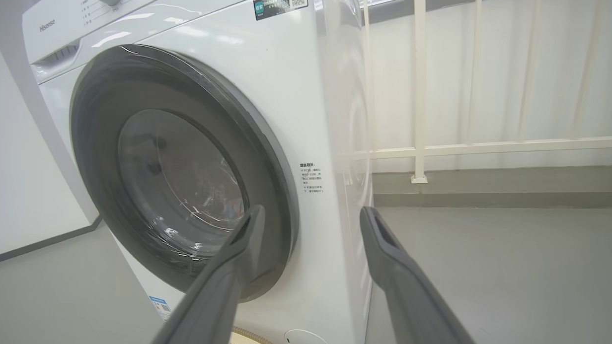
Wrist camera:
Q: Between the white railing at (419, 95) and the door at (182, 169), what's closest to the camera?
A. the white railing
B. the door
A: B
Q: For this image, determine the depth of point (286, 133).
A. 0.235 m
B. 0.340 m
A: B
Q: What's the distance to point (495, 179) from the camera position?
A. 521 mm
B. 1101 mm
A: B
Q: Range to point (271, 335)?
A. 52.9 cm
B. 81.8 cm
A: A
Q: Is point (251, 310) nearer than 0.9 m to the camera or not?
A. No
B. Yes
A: B
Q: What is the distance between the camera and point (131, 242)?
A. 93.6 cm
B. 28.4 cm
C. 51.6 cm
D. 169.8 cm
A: C
